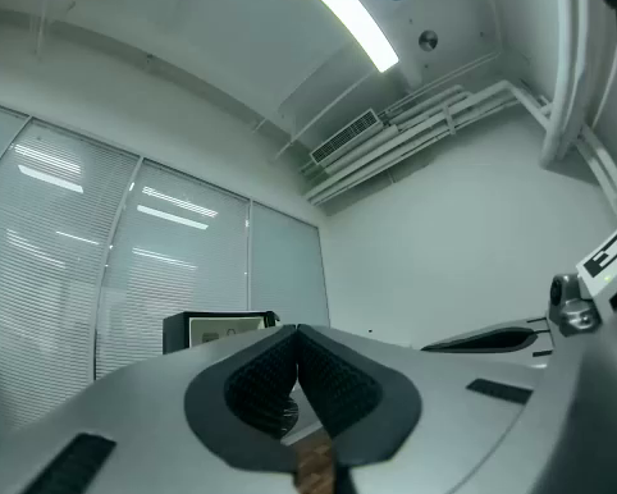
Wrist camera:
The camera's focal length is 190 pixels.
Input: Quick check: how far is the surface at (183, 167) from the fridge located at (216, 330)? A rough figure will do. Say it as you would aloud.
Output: One hundred forty centimetres.
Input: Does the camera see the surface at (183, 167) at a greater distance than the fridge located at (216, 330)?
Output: Yep.
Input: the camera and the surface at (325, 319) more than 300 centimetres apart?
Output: Nope.
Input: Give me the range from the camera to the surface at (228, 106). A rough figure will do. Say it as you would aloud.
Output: One hundred ninety-three centimetres.
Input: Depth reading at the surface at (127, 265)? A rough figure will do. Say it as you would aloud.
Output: Ninety-four centimetres.
